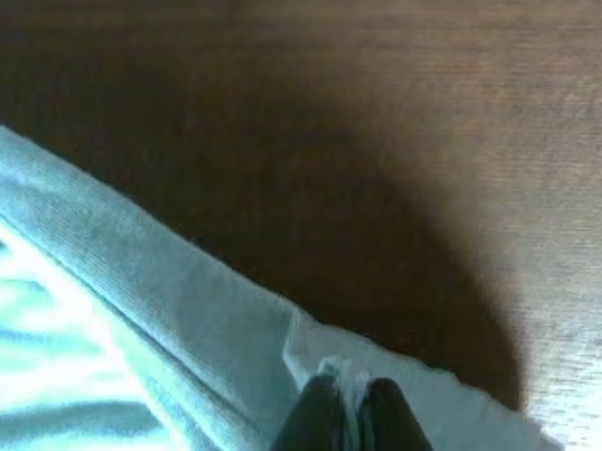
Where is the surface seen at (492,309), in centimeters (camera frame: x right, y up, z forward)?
(5.7, -2.5, 18.3)

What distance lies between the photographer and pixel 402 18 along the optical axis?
0.546ft

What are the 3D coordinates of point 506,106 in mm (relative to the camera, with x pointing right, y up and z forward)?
(56, 32, 166)

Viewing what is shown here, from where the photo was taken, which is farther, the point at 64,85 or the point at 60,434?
the point at 60,434

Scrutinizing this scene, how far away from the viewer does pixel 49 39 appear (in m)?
0.196

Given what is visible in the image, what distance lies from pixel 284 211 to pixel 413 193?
4.0cm

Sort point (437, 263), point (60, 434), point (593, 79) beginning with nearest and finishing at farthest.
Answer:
point (593, 79) < point (437, 263) < point (60, 434)

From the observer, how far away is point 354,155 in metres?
0.181

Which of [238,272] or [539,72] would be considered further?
[238,272]

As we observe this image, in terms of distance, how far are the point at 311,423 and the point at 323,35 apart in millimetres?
124

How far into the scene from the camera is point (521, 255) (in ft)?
0.577

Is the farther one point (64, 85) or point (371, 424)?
point (64, 85)

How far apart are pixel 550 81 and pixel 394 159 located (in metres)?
0.048

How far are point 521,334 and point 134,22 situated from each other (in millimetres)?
148

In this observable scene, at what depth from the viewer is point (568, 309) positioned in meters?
0.177

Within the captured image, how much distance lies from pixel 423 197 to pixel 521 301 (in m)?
0.042

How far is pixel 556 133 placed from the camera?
0.164 metres

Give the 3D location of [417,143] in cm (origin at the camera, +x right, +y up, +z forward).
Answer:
(3.3, 2.3, 17.5)

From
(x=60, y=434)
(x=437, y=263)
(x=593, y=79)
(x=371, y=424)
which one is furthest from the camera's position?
(x=60, y=434)

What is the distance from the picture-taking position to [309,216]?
0.190 m

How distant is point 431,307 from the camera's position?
0.616 feet

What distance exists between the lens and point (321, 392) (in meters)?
0.087

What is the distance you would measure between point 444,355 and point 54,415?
0.443 ft
